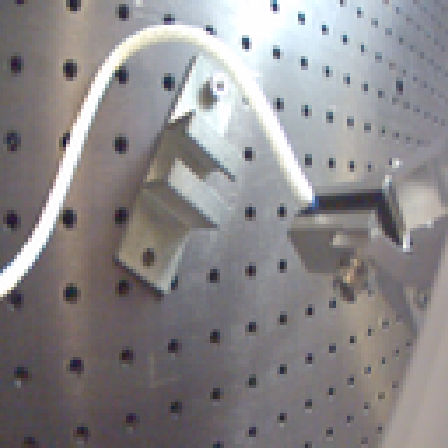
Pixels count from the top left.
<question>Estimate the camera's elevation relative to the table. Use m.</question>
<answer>0.16</answer>
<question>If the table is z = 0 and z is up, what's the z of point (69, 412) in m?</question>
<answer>0.00</answer>
